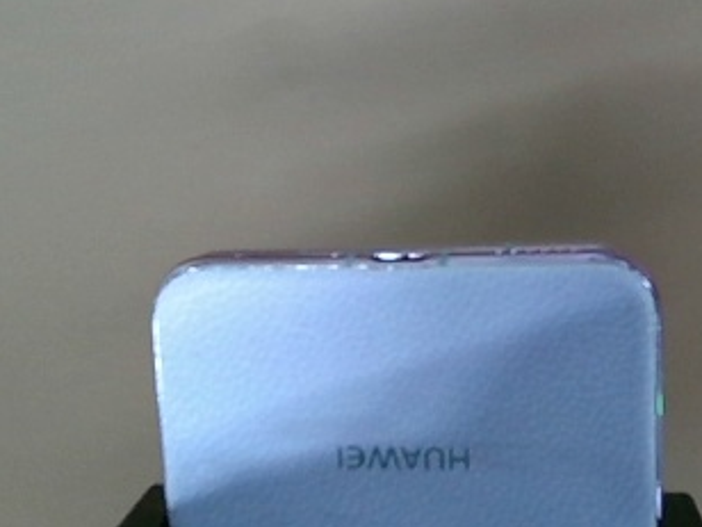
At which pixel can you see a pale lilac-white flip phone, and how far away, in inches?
(411, 450), 5 inches

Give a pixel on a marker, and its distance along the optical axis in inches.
can't see any marker

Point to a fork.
not visible

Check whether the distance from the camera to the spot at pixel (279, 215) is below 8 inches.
no

